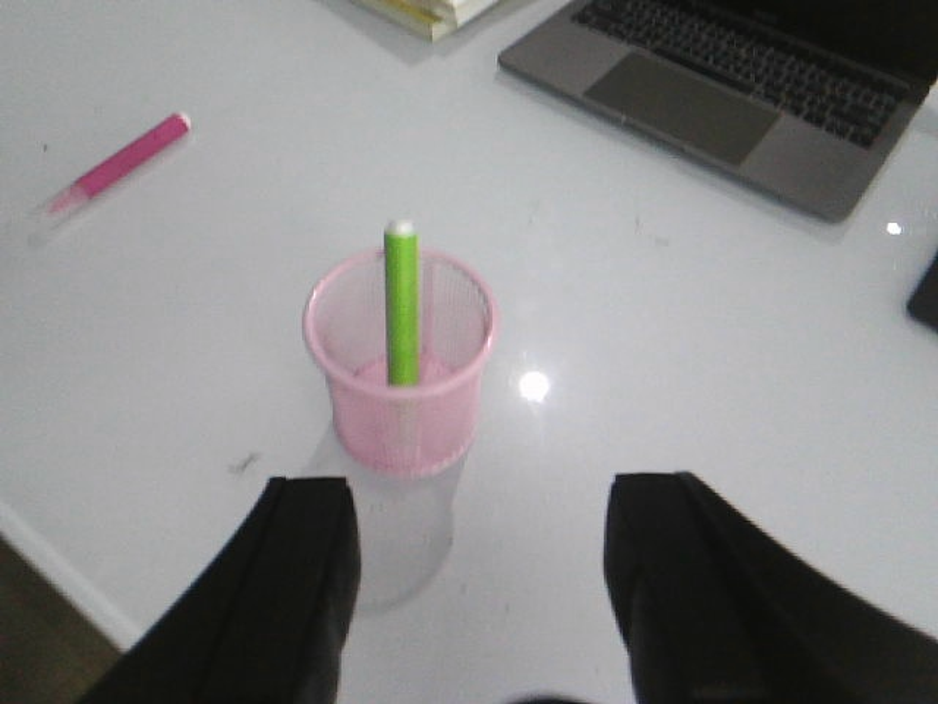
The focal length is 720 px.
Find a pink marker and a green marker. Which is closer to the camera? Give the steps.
Pink marker: at (144, 147), depth: about 51.3 cm
Green marker: at (402, 260), depth: about 33.8 cm
Depths: 33.8 < 51.3
Closer to the camera: green marker
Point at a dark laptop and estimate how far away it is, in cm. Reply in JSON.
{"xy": [793, 94], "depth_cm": 59.1}
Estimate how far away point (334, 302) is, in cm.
34.8
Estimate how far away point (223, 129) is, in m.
0.546
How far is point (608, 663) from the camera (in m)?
0.344
